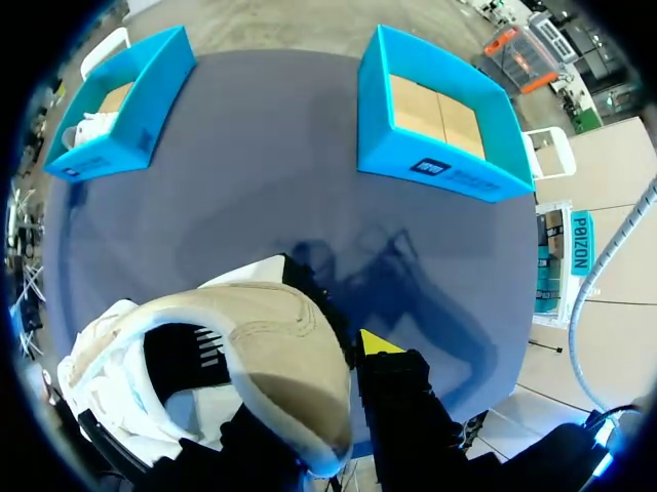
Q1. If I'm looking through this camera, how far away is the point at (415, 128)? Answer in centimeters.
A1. 39.1 cm

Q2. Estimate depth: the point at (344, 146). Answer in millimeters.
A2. 355 mm

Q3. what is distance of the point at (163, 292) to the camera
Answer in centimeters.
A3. 27.1 cm

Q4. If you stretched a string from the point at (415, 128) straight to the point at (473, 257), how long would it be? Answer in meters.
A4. 0.313 m

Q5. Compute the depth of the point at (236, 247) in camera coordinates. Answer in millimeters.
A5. 309 mm

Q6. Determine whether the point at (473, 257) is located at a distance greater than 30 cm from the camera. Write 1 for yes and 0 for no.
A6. 1

